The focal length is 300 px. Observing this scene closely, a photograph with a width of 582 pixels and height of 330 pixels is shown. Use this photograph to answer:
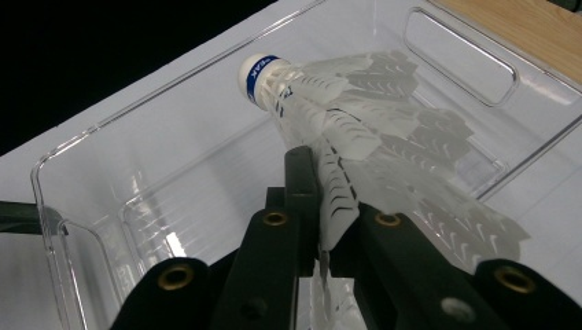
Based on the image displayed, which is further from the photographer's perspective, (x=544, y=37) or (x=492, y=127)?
(x=544, y=37)

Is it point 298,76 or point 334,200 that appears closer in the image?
point 334,200

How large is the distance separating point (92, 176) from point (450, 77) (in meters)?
0.32

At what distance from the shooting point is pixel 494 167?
0.688 ft

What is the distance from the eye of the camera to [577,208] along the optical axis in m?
0.19

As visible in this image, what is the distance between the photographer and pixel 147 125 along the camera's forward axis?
0.28 metres

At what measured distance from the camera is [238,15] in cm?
35.1

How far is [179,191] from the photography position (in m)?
0.24

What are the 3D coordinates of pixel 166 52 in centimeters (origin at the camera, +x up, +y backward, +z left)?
(12.6, -33.5, 13.9)

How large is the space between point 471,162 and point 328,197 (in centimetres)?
17.5

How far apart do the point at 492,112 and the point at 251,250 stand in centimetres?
24.2

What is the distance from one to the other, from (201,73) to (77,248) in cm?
18.6

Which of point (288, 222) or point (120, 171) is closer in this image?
point (288, 222)

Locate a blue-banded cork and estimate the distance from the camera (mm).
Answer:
[261, 76], 173 mm

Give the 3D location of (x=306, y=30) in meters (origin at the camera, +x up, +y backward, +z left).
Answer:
(0.136, -0.304, -0.017)

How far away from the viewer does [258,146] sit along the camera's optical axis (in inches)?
9.67

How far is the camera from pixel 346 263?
0.262 feet

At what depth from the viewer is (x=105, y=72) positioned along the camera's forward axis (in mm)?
321

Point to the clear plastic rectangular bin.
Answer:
(172,124)
